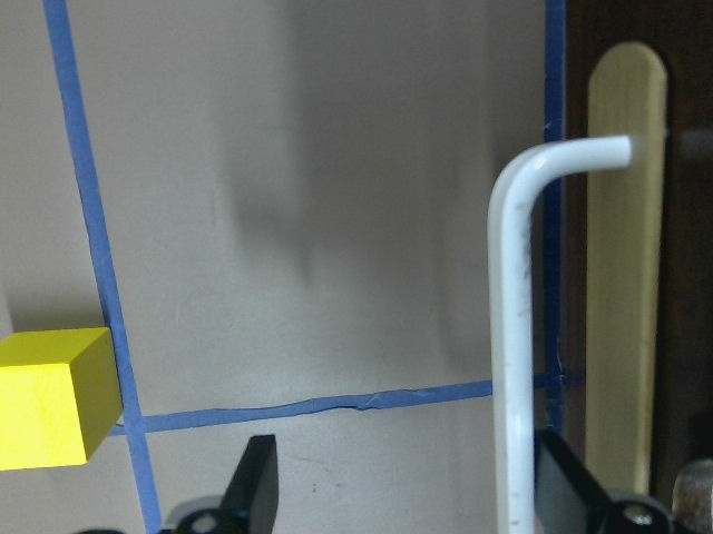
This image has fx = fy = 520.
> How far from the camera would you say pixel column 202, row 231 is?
approx. 0.271 meters
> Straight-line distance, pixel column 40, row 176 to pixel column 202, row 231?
approx. 0.082 meters
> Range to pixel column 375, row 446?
approx. 0.307 meters
